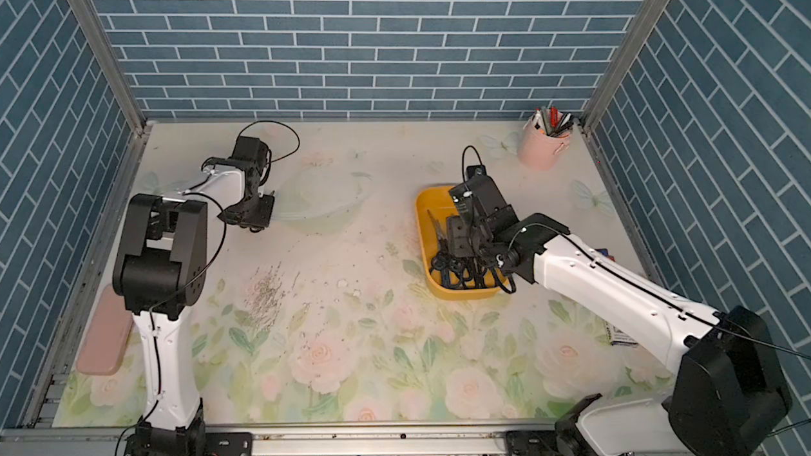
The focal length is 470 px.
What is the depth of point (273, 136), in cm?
120.9
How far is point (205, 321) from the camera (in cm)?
89.8
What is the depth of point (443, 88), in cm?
119.5
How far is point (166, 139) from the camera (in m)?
1.198
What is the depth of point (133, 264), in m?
0.561
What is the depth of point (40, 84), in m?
0.878
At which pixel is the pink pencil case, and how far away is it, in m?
(96, 355), 0.868 m
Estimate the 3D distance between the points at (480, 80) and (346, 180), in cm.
41.7
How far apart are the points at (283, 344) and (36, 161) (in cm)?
56.1
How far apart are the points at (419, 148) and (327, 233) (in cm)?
33.5
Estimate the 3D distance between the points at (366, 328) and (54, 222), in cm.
63.5
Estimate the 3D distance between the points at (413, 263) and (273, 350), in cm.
32.4
